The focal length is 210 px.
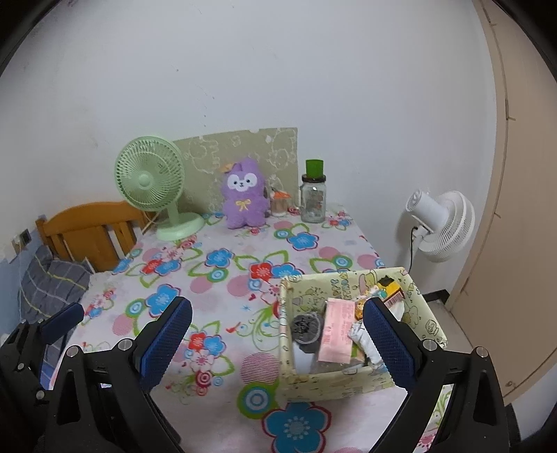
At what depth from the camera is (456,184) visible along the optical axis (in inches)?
28.68

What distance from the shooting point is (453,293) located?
1.017 meters

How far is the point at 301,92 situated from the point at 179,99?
408 mm

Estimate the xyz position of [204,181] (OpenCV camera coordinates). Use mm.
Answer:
(-258, -203, 711)

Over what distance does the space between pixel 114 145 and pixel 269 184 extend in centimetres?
64.2

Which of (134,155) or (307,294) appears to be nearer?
(307,294)

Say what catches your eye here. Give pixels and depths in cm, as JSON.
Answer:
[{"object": "yellow snack carton", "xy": [392, 290], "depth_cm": 25.3}, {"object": "pink packet", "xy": [336, 331], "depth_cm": 24.5}, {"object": "purple plush toy", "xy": [243, 198], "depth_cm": 62.2}, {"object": "white cloth", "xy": [362, 337], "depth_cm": 22.7}, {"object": "yellow-green fabric box", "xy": [348, 379], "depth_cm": 17.0}, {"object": "white floor fan", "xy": [441, 222], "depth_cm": 60.3}]

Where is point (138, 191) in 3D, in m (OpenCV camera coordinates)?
(-0.368, -0.126, 0.476)

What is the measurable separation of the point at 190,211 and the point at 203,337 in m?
0.559

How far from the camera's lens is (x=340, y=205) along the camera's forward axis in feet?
2.517

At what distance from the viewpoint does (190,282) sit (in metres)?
0.443

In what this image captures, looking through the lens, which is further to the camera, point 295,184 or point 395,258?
point 395,258

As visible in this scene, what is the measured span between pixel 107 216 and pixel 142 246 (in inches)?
13.46

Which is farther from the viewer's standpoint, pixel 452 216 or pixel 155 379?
pixel 452 216

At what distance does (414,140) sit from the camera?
646mm

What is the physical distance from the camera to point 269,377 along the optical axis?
257 mm

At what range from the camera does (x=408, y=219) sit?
81.9 centimetres

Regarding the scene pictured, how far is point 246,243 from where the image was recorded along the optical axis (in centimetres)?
57.3
